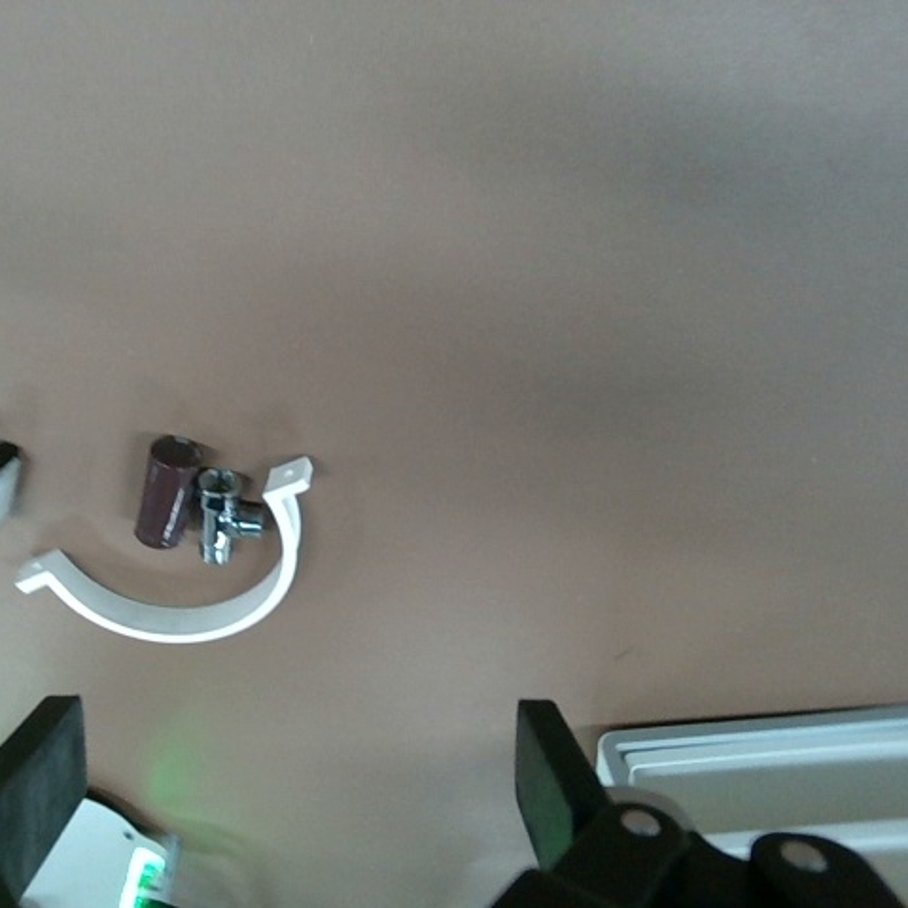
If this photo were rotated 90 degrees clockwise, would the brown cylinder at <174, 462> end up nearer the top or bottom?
top

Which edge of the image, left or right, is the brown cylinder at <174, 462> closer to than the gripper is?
left

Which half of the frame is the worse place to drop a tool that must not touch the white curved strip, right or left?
left

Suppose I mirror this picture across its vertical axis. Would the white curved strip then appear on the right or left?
right

